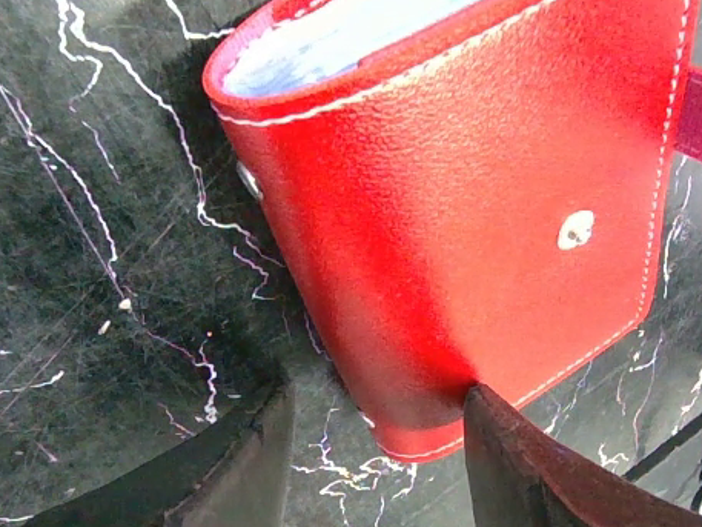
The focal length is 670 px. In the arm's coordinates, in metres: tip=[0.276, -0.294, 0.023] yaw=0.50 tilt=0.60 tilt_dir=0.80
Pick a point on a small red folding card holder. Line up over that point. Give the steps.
Small red folding card holder: pixel (461, 97)
Spot straight below the gripper: (373, 394)
Gap right in the picture ≈ 0.003 m
Gap up in the picture ≈ 0.075 m
Picture right, in the arm's axes = (cos(yaw), sin(yaw)) = (cos(0.50), sin(0.50)) = (0.878, 0.479)
Picture up, in the arm's axes = (-sin(yaw), cos(yaw)) = (-0.479, 0.878)
Move = gap right · picture right + gap up · picture up = 0.003 · (0.878, 0.479) + 0.075 · (-0.479, 0.878) = (-0.033, 0.067) m
New position = tip + move = (0.276, -0.294) + (-0.033, 0.067) = (0.243, -0.227) m
Distance to move = √((-0.033)² + 0.067²) = 0.075 m
Lined up to begin with (within 0.02 m)? 0.075 ≥ 0.02, so no
